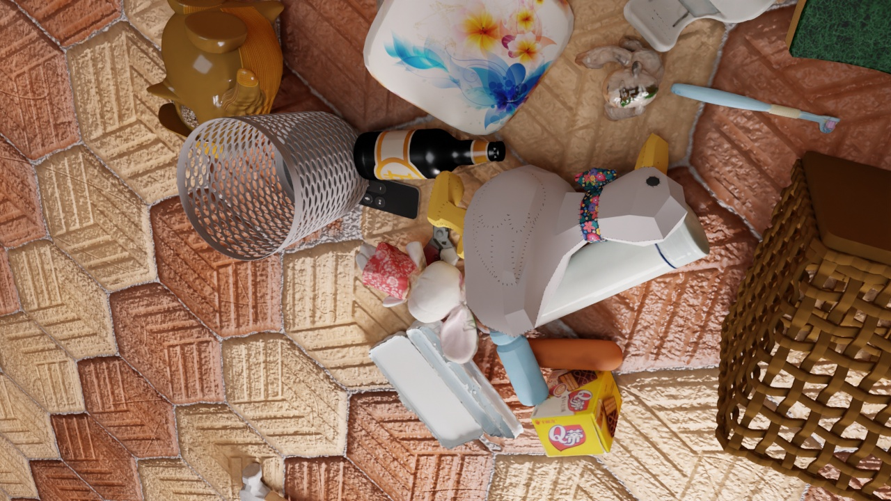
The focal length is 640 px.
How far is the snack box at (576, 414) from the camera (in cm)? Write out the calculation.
Endpoints: (531, 414), (619, 414)
Real span ≈ 11.0 cm
Span in the image = 619 - 531 = 88 px
Depth = focal length * real span / span in the image = 640 * 11.0 / 88 = 80.0 cm
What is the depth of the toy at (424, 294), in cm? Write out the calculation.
Endpoints: (360, 246), (477, 345)
Real span ≈ 19.4 cm
Span in the image = sqrt((477 - 360)^2 + (345 - 246)^2) = 153 px
Depth = focal length * real span / span in the image = 640 * 19.4 / 153 = 81.2 cm
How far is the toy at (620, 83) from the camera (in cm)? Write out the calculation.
Endpoints: (597, 47), (637, 116)
Real span ≈ 7.7 cm
Span in the image = sqrt((637 - 597)^2 + (116 - 47)^2) = 80 px
Depth = focal length * real span / span in the image = 640 * 7.7 / 80 = 61.6 cm
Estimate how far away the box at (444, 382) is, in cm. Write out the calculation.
Endpoints: (415, 321), (505, 437)
Real span ≈ 21.2 cm
Span in the image = sqrt((505 - 415)^2 + (437 - 321)^2) = 147 px
Depth = focal length * real span / span in the image = 640 * 21.2 / 147 = 92.3 cm
